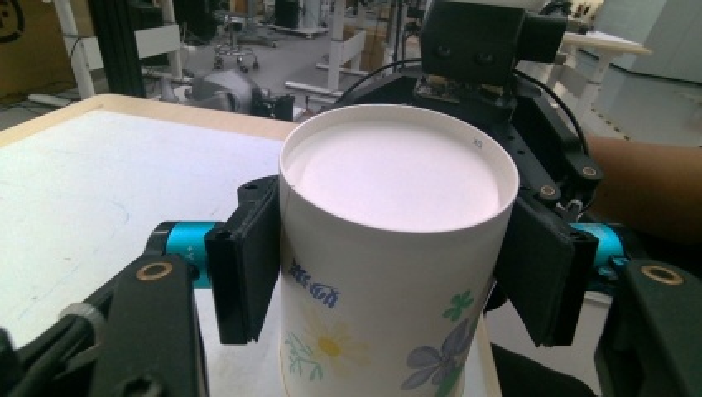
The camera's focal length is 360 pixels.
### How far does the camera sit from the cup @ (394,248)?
Depth: 7.0 cm.

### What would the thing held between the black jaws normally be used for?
It is normally used for holding a drink.

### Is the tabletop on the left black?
No, the tabletop is white with a light wood-coloured edge.

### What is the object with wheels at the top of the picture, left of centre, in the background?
A wheeled stool or chair

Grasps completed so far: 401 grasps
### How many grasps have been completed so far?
401 grasps

